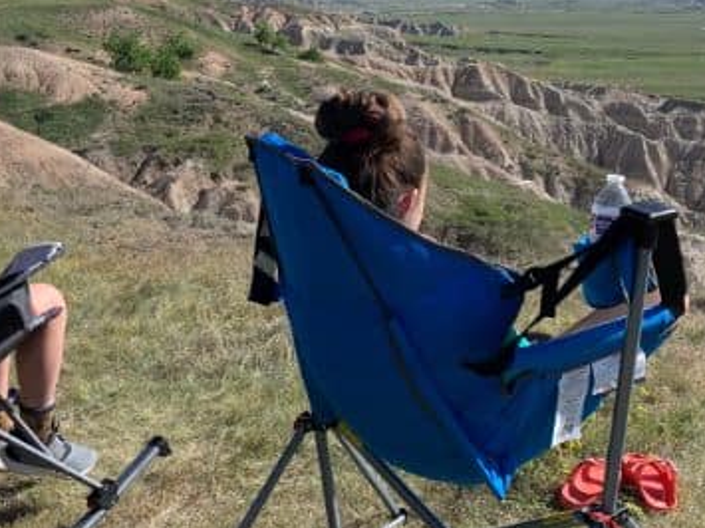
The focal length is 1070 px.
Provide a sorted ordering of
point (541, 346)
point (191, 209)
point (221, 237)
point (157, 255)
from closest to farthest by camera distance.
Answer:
point (541, 346), point (157, 255), point (221, 237), point (191, 209)

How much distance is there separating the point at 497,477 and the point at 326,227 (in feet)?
3.15

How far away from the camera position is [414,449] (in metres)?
3.55

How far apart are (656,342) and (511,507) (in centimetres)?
197

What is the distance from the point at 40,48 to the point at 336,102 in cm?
4585

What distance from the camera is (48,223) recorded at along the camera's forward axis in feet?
37.8

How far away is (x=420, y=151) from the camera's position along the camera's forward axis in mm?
3936

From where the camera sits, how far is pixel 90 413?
6.11 m

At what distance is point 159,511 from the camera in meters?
4.92

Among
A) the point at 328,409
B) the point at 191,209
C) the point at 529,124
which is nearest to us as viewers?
the point at 328,409

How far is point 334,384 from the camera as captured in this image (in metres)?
3.61

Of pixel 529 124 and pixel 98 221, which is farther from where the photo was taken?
pixel 529 124

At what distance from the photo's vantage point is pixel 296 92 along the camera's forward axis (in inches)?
1855

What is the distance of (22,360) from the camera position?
4606mm

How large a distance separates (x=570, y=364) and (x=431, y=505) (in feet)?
6.79

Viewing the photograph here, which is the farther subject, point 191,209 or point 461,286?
point 191,209

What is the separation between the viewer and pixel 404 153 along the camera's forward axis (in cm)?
382

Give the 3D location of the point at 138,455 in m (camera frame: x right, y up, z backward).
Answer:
(-1.06, -0.94, -5.34)

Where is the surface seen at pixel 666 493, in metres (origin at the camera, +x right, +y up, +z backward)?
(1.41, -1.03, -5.00)

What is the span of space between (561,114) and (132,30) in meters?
29.7

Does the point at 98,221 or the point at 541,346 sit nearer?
the point at 541,346

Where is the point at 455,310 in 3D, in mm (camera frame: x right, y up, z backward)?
(301, -134, -3181)

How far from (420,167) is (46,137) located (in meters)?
31.1
